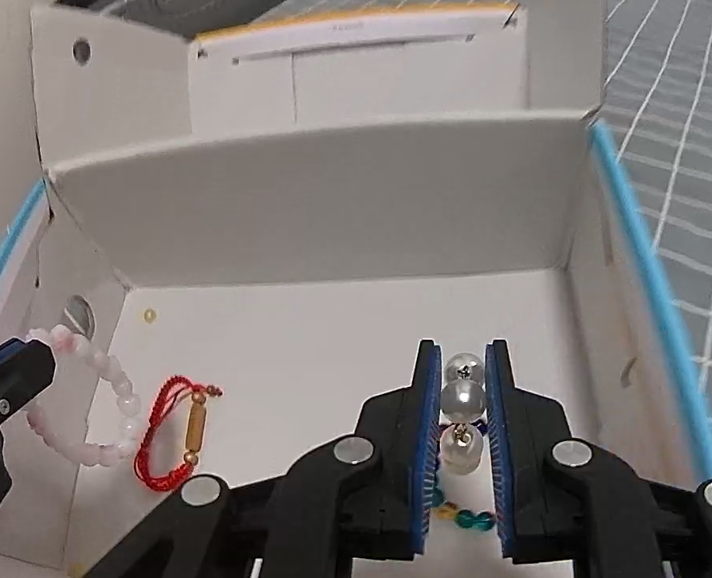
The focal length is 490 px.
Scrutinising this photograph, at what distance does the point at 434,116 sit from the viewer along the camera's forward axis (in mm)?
221

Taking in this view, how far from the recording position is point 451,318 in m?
0.29

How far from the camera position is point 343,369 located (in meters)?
0.29

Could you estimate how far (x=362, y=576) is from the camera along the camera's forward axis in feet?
0.71

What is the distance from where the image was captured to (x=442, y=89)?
1.381 feet

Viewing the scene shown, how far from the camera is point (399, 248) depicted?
294 millimetres

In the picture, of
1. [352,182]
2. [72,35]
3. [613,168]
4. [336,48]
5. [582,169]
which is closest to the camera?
[613,168]

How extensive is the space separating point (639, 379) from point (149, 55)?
17.59 inches

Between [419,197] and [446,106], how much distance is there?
20.8 cm

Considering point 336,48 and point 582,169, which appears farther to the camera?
point 336,48

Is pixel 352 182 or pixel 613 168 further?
pixel 352 182

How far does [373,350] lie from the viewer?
0.29m

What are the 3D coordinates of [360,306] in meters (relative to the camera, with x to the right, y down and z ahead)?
(0.003, 0.011, 0.312)

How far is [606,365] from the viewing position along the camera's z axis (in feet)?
0.70

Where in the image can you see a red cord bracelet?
[168, 431]

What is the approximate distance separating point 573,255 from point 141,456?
29.3 cm

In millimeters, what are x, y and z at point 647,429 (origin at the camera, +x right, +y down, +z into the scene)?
(107, 57, 158)

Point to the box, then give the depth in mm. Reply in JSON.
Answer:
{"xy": [328, 212], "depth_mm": 276}

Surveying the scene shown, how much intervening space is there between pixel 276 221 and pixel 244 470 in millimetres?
144
